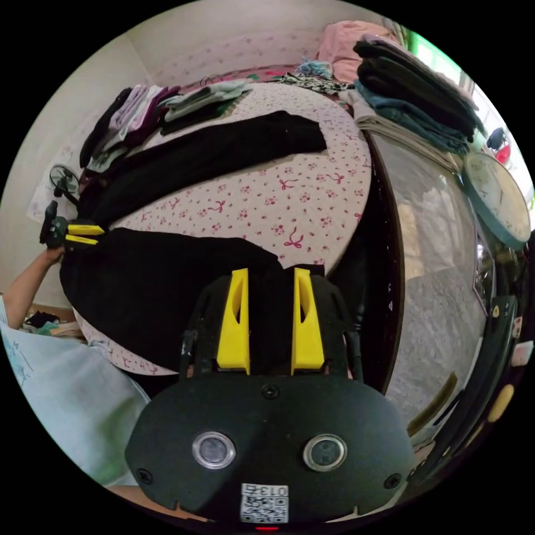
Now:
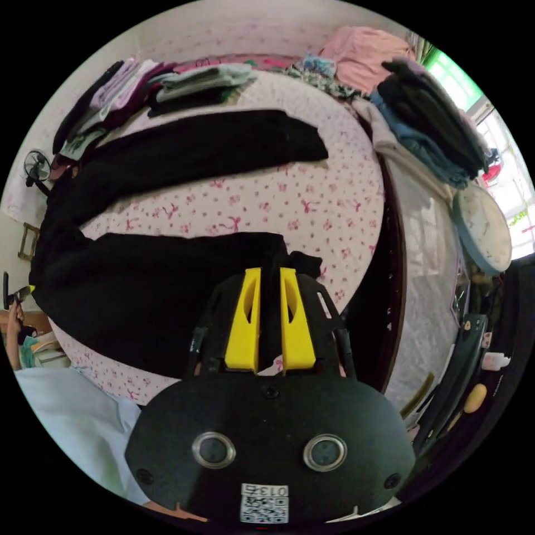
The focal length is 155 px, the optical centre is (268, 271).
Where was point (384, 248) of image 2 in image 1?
[380, 219]
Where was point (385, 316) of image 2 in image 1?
[387, 294]
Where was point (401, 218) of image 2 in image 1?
[390, 184]
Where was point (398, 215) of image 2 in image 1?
[387, 182]
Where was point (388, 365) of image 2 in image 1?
[391, 354]
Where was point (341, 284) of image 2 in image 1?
[319, 253]
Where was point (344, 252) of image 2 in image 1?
[322, 223]
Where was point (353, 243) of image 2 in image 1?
[333, 213]
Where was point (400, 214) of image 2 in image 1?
[389, 180]
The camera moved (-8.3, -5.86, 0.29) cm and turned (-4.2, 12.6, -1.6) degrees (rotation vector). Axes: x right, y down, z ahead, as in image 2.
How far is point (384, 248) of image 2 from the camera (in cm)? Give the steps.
Match in image 1: (380, 219)
Lens distortion: too large to triangulate
Depth by eye ≈ 25.0 cm
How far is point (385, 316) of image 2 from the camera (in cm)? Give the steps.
Match in image 1: (387, 294)
Lens distortion: too large to triangulate
Depth by eye ≈ 23.6 cm
